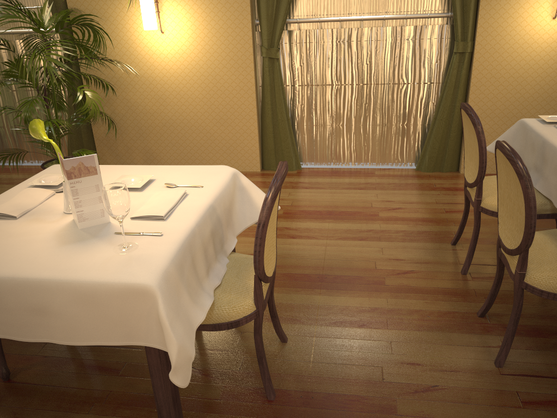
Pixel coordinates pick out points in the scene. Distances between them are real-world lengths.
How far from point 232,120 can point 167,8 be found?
110 centimetres

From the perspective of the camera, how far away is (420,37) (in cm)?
412

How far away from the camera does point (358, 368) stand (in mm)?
2139

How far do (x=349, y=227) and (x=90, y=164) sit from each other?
2.09 meters

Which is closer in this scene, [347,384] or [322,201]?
[347,384]

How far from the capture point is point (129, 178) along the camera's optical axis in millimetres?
2265

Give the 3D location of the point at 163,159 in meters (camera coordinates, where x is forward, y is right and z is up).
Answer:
(4.74, -1.13, 0.49)

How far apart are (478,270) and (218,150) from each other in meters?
2.66

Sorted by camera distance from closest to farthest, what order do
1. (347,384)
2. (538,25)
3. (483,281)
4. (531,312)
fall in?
(347,384) → (531,312) → (483,281) → (538,25)

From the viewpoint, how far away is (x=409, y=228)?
11.1 ft

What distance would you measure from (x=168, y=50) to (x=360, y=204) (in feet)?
7.18

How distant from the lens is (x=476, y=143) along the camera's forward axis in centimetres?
257

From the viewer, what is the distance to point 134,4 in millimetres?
4186

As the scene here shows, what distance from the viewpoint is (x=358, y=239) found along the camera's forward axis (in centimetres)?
327

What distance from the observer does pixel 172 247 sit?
165cm

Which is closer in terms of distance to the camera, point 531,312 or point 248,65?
point 531,312

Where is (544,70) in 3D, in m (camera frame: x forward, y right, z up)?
(3.91, 2.16, 1.12)

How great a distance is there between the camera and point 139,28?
426 cm

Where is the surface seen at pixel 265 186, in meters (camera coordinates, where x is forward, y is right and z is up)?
(4.25, -0.11, 0.19)

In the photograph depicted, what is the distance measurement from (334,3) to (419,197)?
1.82 meters

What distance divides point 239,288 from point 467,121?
1628 mm

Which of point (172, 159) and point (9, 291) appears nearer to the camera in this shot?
point (9, 291)

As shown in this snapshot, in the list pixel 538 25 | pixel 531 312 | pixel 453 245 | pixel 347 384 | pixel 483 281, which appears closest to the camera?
pixel 347 384
